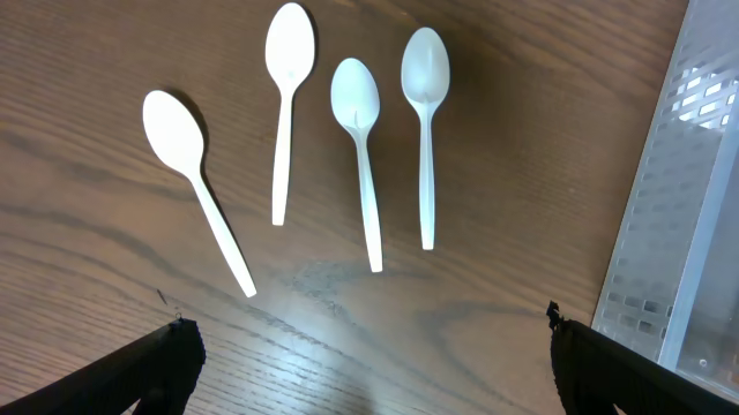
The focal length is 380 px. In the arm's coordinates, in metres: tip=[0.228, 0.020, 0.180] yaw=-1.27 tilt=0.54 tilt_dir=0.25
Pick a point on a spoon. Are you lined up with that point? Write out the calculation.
Spoon: pixel (170, 126)
Where the gripper would land: (362, 272)
Gap right in the image ≈ -0.146 m
Gap up in the image ≈ 0.108 m
Image right, in the arm's axes = (cos(yaw), sin(yaw)) = (cos(-1.27), sin(-1.27)) = (0.296, -0.955)
Image up, in the arm's axes = (-sin(yaw), cos(yaw)) = (0.955, 0.296)
Move = gap right * image right + gap up * image up = -0.146 * (0.296, -0.955) + 0.108 * (0.955, 0.296) = (0.060, 0.171) m
New position = tip + move = (0.228, 0.020) + (0.060, 0.171) = (0.288, 0.191) m
Distance to move = sqrt(0.060^2 + 0.171^2) = 0.181 m
Lined up (within 0.02 m)? 0.181 >= 0.02, so no
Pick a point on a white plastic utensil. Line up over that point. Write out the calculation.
White plastic utensil: pixel (291, 44)
Where the gripper would land: (362, 272)
Gap right in the image ≈ -0.057 m
Gap up in the image ≈ 0.175 m
Image right, in the arm's axes = (cos(yaw), sin(yaw)) = (cos(-1.27), sin(-1.27)) = (0.296, -0.955)
Image up, in the arm's axes = (-sin(yaw), cos(yaw)) = (0.955, 0.296)
Move = gap right * image right + gap up * image up = -0.057 * (0.296, -0.955) + 0.175 * (0.955, 0.296) = (0.150, 0.106) m
New position = tip + move = (0.228, 0.020) + (0.150, 0.106) = (0.378, 0.126) m
Distance to move = sqrt(0.150^2 + 0.106^2) = 0.184 m
Lined up to begin with (within 0.02 m)? 0.184 >= 0.02, so no
